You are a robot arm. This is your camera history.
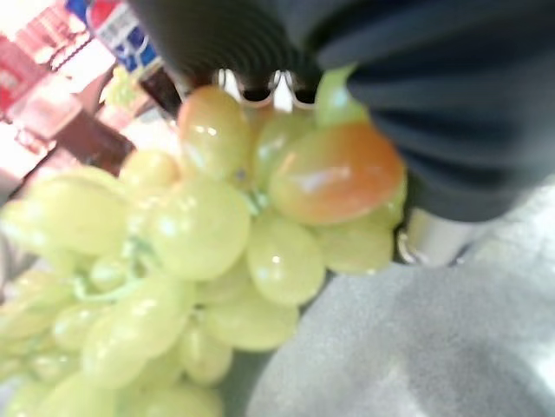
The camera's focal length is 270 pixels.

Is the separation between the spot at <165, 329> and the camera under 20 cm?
Yes.

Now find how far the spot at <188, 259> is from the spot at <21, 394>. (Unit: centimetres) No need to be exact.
8 cm.

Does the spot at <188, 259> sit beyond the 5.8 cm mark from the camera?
Yes.

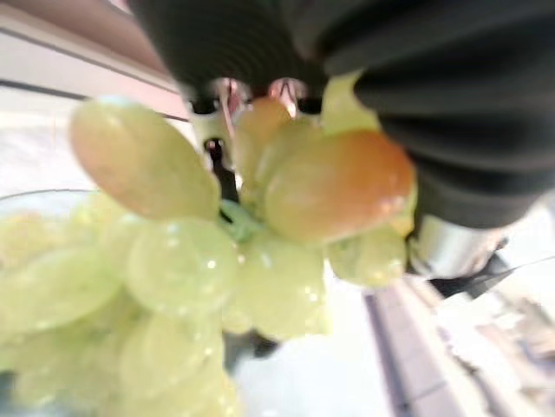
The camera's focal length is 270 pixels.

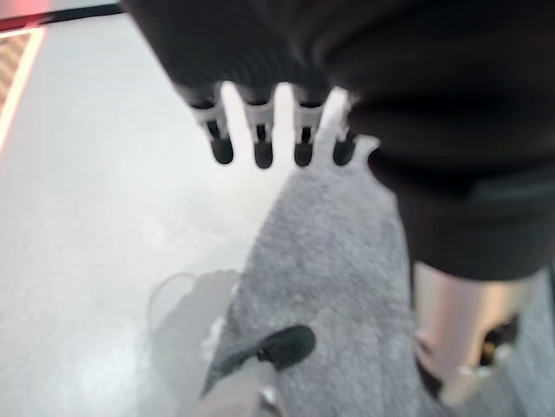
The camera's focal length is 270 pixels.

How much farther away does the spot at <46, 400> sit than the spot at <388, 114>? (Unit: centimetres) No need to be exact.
48 cm.

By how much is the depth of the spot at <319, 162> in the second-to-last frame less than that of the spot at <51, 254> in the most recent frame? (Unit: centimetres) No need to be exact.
53 cm.

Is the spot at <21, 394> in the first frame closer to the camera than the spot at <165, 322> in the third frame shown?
Yes.

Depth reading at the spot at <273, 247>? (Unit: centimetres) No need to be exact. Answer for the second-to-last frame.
9 cm.

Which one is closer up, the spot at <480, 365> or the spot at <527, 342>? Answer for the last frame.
The spot at <480, 365>.

